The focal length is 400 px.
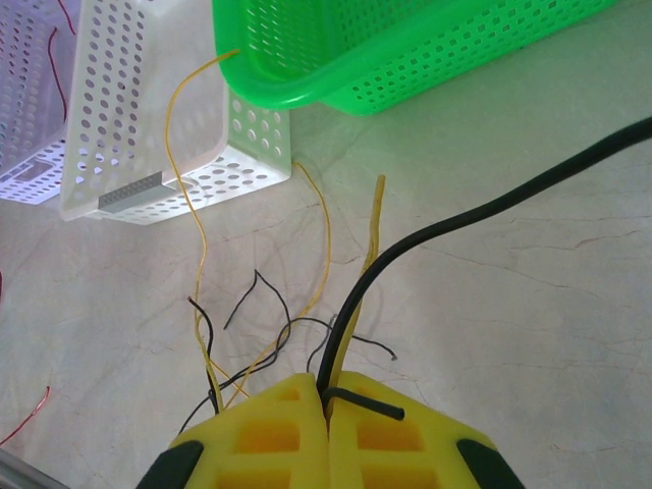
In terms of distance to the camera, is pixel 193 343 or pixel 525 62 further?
pixel 193 343

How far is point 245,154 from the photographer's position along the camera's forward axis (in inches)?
10.63

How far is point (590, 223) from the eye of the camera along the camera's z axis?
8.30 inches

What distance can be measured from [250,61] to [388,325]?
0.614 ft

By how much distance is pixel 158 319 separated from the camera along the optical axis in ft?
1.26

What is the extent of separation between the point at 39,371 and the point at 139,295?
207 mm

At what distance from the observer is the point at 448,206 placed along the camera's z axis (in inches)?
9.96

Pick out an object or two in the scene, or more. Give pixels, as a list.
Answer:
- thin yellow wire (375, 219)

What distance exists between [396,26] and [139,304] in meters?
0.35

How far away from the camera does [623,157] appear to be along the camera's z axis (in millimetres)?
208

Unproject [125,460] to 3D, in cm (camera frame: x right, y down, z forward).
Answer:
(-18.3, 20.1, 37.1)

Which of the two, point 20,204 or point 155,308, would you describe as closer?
point 155,308

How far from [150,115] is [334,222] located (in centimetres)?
27.6

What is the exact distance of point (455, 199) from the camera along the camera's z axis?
251 millimetres

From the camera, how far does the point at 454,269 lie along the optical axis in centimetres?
24.4

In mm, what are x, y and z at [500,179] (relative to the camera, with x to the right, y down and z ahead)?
(108, -40, 239)

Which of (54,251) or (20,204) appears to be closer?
(54,251)

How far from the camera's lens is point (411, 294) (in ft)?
0.84
